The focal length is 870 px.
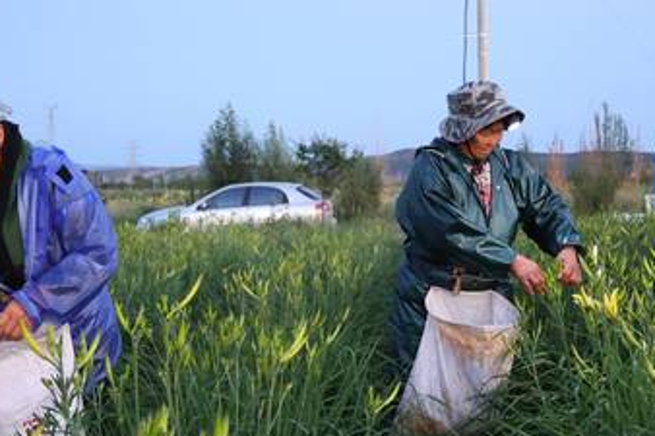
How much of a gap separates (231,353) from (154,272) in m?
2.37

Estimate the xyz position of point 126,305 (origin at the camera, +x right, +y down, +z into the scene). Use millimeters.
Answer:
(-994, 430, 4292)

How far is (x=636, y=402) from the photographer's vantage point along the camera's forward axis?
2.43 m

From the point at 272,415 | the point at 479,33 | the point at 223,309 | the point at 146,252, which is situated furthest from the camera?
the point at 479,33

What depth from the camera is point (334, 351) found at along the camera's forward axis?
365cm

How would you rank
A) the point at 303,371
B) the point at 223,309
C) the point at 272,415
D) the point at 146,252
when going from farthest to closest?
1. the point at 146,252
2. the point at 223,309
3. the point at 303,371
4. the point at 272,415

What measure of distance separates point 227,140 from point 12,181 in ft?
69.9

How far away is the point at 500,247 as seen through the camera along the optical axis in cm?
338

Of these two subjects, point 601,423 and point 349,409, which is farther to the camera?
point 349,409

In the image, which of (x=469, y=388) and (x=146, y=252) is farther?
(x=146, y=252)

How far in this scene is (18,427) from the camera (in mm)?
2443

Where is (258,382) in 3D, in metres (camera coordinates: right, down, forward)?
(-0.19, 0.46, 2.44)

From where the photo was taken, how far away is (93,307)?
9.63 ft

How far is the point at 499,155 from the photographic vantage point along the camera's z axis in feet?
12.2

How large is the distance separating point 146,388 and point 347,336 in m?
1.34

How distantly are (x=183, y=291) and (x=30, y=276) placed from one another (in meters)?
2.30

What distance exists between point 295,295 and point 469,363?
1004 mm

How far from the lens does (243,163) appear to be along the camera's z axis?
77.3 feet

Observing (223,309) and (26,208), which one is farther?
(223,309)

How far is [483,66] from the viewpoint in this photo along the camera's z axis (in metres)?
15.3

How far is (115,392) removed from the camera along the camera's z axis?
234cm

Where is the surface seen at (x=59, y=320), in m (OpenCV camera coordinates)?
(-0.85, 0.32, 2.74)

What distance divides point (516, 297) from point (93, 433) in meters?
1.86
